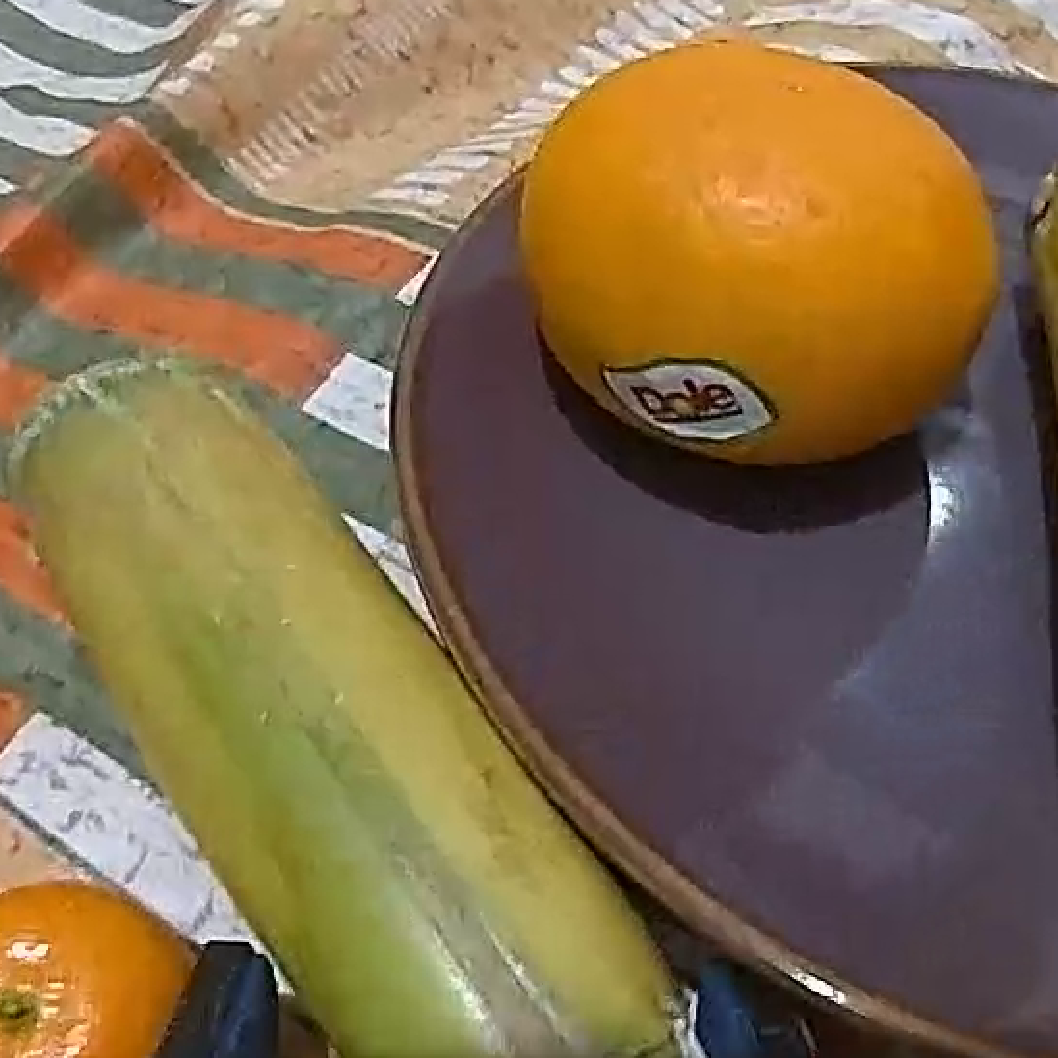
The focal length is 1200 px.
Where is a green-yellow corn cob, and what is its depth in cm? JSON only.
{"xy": [340, 767], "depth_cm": 11.3}
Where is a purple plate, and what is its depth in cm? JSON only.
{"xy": [918, 806], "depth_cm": 12.5}
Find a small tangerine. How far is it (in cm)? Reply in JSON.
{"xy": [41, 1008], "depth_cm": 11.0}
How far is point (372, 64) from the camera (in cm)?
21.1
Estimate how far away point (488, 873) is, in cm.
10.7
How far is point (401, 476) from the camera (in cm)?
14.5
